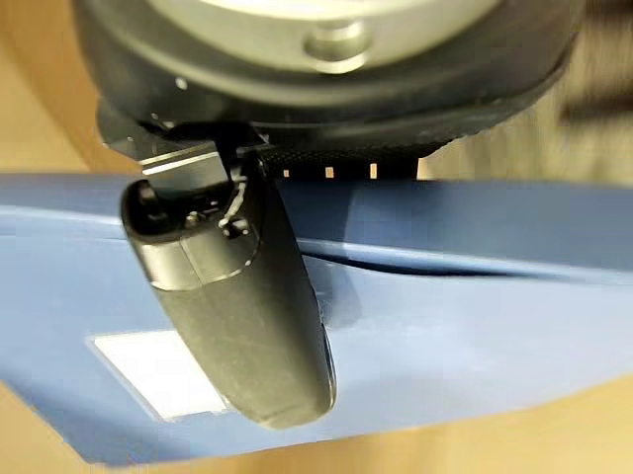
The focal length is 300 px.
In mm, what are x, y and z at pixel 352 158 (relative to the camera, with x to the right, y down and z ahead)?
(11, -26, 87)

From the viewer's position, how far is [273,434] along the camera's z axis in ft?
0.57

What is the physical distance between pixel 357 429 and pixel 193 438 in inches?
3.96

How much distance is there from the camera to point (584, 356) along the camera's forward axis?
0.11 metres

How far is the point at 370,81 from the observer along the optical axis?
45 mm

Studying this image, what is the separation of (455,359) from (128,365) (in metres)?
0.14

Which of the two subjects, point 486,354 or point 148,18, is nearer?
point 148,18

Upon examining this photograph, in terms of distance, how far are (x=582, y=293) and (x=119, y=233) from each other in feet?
0.47

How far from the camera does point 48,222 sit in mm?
97

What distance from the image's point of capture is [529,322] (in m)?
0.10

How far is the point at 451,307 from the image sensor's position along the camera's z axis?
0.10 meters

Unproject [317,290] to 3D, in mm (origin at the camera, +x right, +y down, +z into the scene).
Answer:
(1, 14, 99)

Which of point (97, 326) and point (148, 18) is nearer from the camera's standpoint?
point (148, 18)

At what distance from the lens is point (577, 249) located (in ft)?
0.29

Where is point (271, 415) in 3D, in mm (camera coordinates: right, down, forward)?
(-12, 47, 86)

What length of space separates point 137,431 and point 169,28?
21.5 cm

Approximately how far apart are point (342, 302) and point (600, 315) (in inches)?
3.19

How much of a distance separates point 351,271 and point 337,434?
0.12 m

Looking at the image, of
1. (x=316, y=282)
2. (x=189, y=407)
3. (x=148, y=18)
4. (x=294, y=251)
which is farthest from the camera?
(x=189, y=407)

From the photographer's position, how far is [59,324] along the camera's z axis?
0.415ft

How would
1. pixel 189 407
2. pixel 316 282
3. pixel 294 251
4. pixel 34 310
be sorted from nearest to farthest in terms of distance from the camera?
pixel 294 251
pixel 316 282
pixel 34 310
pixel 189 407

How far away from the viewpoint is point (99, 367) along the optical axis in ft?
0.47

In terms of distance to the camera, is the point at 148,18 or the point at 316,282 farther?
the point at 316,282
